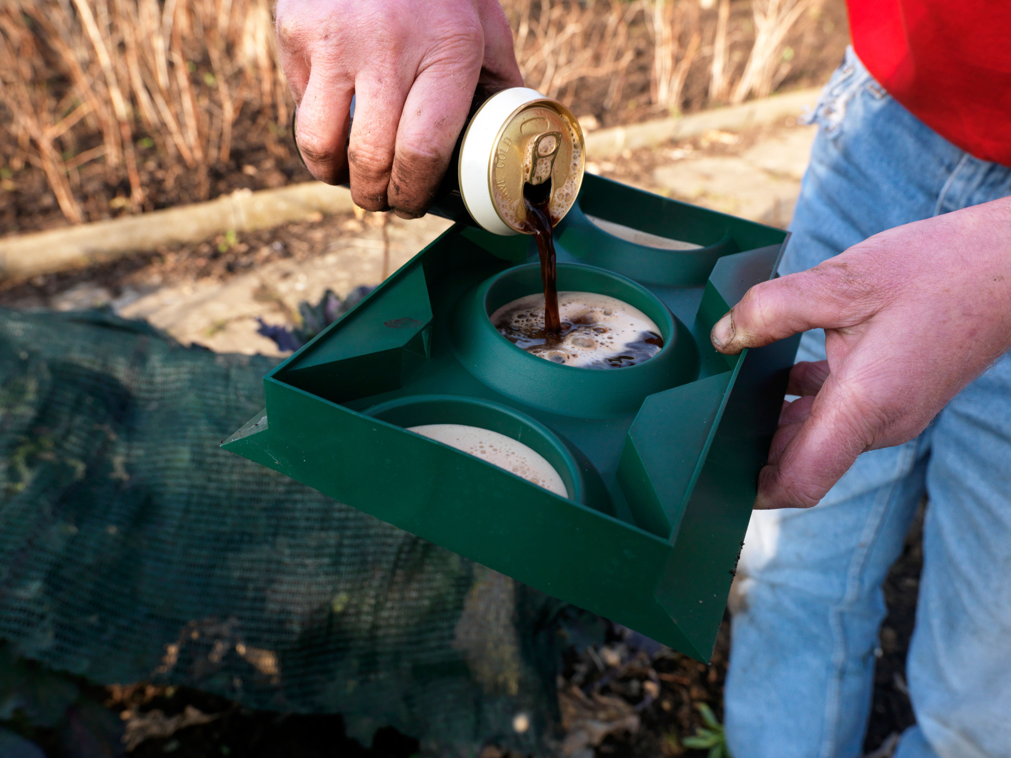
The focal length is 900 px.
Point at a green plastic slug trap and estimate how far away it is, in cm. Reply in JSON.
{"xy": [579, 421], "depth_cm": 35.5}
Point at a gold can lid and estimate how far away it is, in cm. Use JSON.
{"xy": [536, 161], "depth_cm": 35.2}
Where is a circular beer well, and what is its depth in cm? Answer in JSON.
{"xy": [561, 376], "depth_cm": 35.4}
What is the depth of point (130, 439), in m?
0.507
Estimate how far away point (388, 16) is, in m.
0.354
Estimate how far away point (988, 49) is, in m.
0.398
